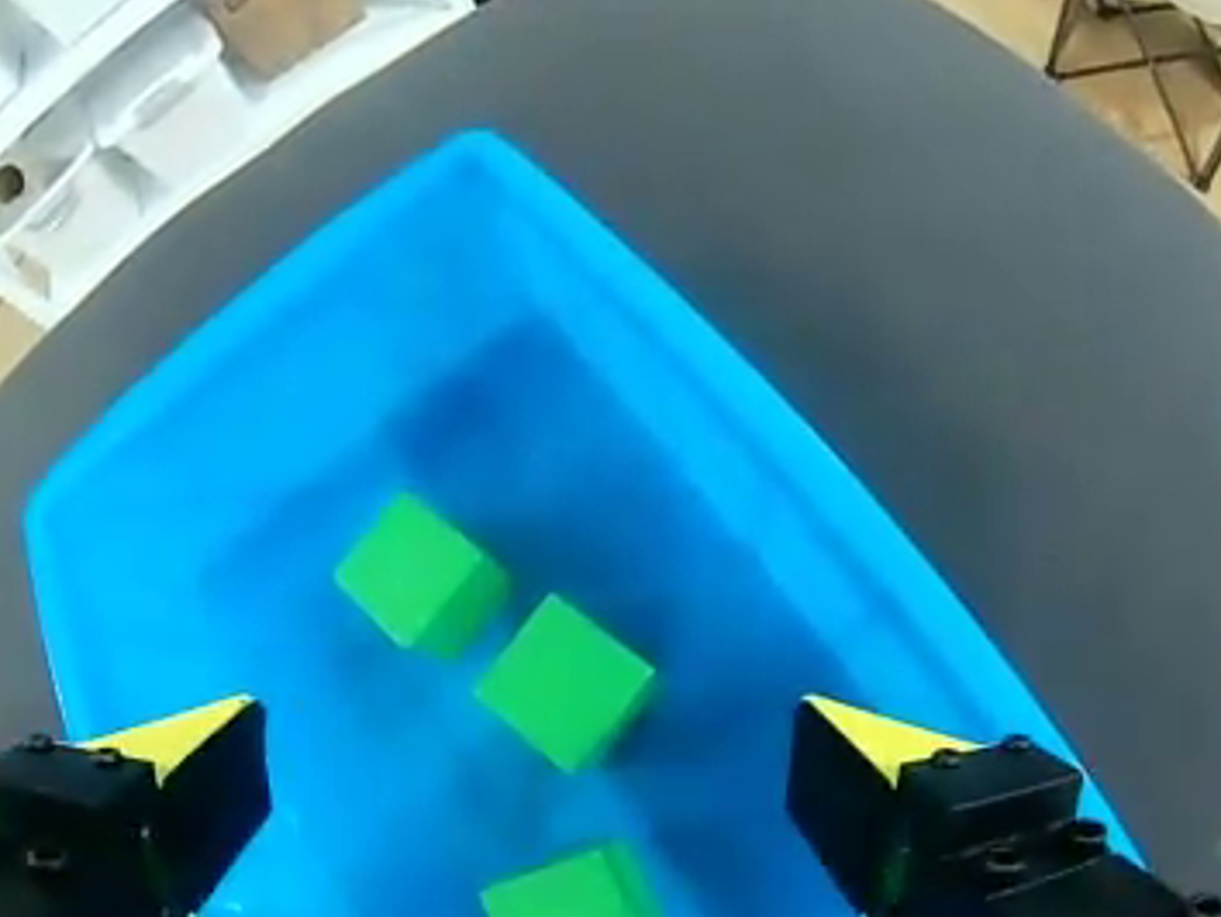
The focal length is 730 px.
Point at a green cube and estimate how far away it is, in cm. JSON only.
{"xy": [567, 684], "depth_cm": 15.2}
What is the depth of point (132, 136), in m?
1.087
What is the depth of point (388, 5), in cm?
135.5
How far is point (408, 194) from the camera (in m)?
0.172
